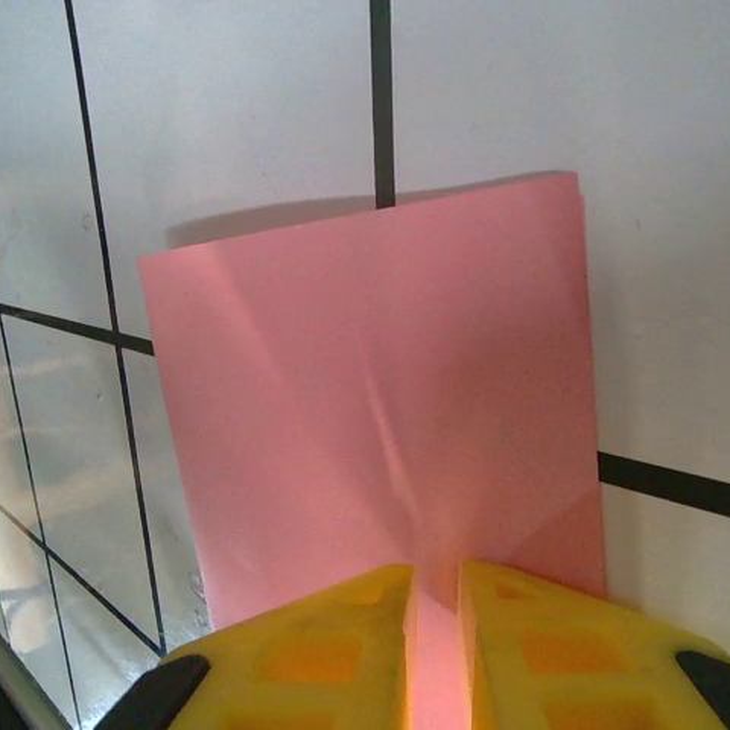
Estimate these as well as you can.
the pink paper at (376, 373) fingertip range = 4 cm.
